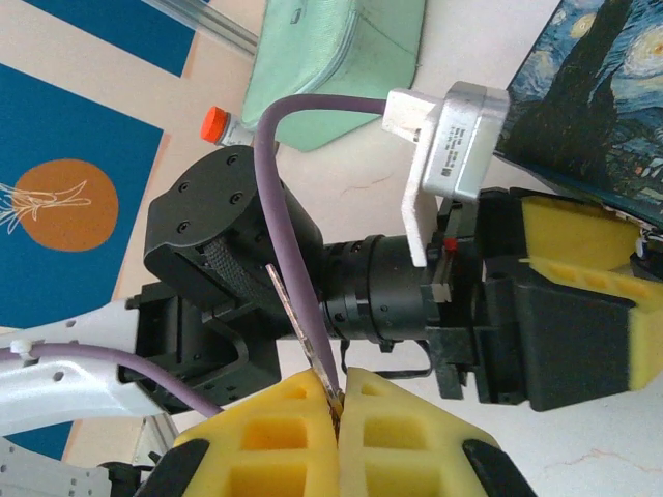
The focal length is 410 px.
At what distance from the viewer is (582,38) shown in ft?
0.618

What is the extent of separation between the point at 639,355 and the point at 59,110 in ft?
2.709

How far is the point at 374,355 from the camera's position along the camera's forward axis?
1.148 feet

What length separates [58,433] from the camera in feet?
2.402

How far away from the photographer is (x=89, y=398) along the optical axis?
0.740 feet

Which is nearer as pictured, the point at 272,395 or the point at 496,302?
the point at 272,395

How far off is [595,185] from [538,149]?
0.035 m

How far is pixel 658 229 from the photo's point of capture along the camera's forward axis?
15.2 cm

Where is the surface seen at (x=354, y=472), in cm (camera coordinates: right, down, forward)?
(0.4, 3.1, 5.6)

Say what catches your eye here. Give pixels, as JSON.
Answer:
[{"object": "key", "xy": [294, 318]}]

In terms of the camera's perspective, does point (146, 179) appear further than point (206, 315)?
Yes

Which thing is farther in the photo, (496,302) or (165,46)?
(165,46)

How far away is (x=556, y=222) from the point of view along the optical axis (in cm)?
17.5

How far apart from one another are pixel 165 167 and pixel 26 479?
1.821 ft

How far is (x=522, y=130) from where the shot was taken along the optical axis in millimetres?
202

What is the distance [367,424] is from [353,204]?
37.1 centimetres

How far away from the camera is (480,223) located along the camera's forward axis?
0.184m

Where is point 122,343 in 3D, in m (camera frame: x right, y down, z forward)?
(-0.117, 0.054, 0.228)
